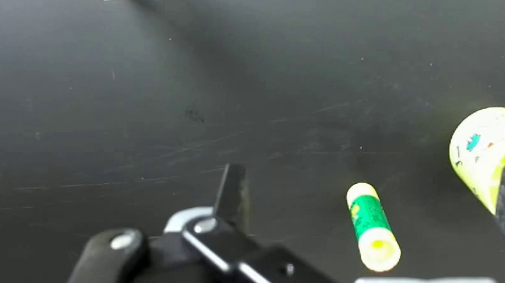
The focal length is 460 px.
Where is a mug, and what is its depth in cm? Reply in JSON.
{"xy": [480, 143], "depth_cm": 40.1}
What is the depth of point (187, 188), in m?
0.479
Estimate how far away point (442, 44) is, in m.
0.434
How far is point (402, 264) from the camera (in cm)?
50.1
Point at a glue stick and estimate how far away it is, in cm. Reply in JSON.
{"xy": [369, 216], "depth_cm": 40.2}
